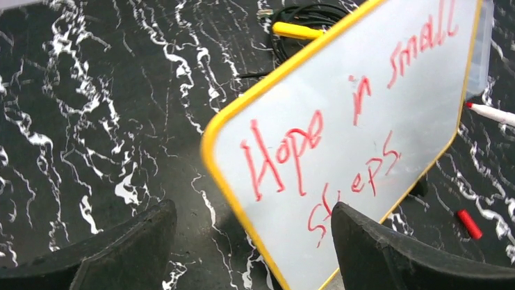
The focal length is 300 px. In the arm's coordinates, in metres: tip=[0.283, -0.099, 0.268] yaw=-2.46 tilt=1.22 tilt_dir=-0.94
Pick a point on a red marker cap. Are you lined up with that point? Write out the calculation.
Red marker cap: pixel (474, 231)
Spot straight below the gripper: (227, 249)
Gap right in the image ~ 0.349 m
Gap up in the image ~ 0.026 m
Image right, in the arm's axes = (cos(yaw), sin(yaw)) = (cos(-2.46), sin(-2.46)) = (-0.777, -0.630)
Image up, in the arm's axes = (-sin(yaw), cos(yaw)) = (0.630, -0.777)
Move = gap right * image right + gap up * image up = 0.349 * (-0.777, -0.630) + 0.026 * (0.630, -0.777) = (-0.255, -0.240) m
Target = tip + move = (0.283, -0.099) + (-0.255, -0.240) = (0.028, -0.339) m
Distance to move = sqrt((-0.255)**2 + (-0.240)**2) = 0.350 m
Lined up (within 0.02 m)? 0.350 >= 0.02, so no
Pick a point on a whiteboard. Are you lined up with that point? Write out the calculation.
Whiteboard: pixel (337, 131)
Spot straight below the gripper: (227, 249)
Gap right in the image ~ 0.078 m
Gap up in the image ~ 0.079 m
Image right, in the arm's axes = (cos(yaw), sin(yaw)) = (cos(-2.46), sin(-2.46)) = (-0.777, -0.630)
Image up, in the arm's axes = (-sin(yaw), cos(yaw)) = (0.630, -0.777)
Move = gap right * image right + gap up * image up = 0.078 * (-0.777, -0.630) + 0.079 * (0.630, -0.777) = (-0.011, -0.111) m
Target = tip + move = (0.283, -0.099) + (-0.011, -0.111) = (0.272, -0.210) m
Distance to move = sqrt((-0.011)**2 + (-0.111)**2) = 0.112 m
Lined up (within 0.02 m)? 0.112 >= 0.02, so no
